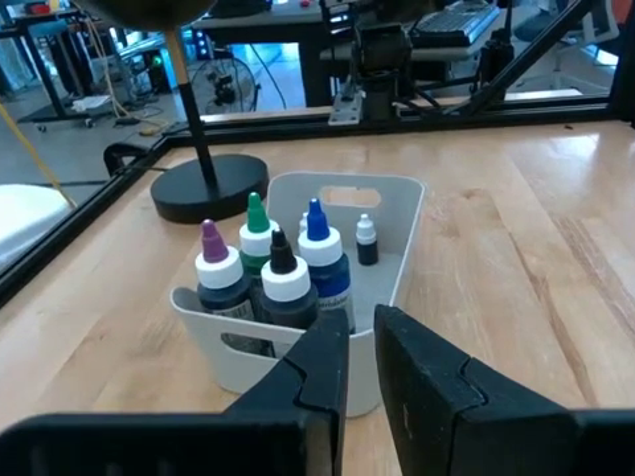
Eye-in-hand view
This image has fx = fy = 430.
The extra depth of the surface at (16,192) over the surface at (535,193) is 733 millimetres.
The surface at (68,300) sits 409 millimetres from the camera.
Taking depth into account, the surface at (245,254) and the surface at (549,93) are 675 millimetres apart.
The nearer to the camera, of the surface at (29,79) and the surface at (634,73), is the surface at (634,73).
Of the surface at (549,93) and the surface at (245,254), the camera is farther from the surface at (549,93).
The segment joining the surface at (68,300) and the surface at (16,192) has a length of 1038 millimetres.
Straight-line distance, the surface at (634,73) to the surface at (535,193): 302 millimetres.
